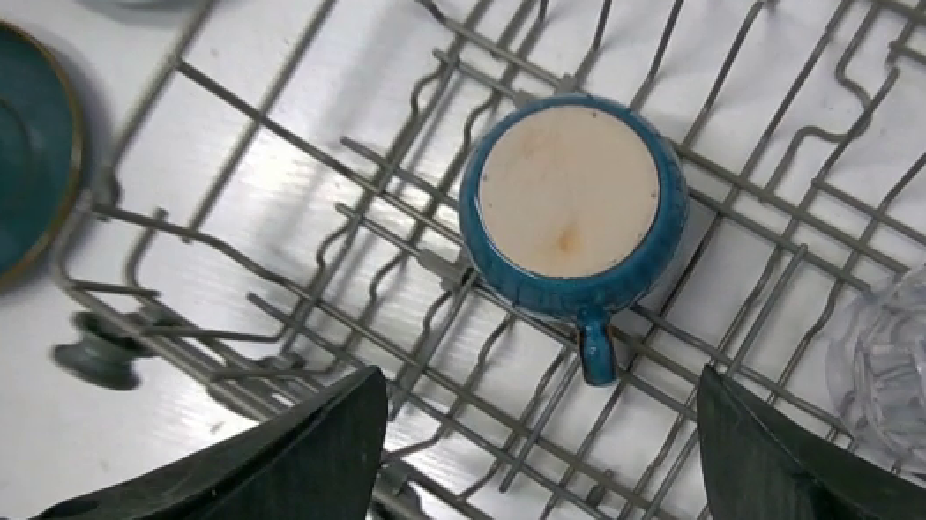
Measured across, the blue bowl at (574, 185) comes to 7.7 centimetres.
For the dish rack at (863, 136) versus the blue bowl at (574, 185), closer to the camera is the blue bowl.
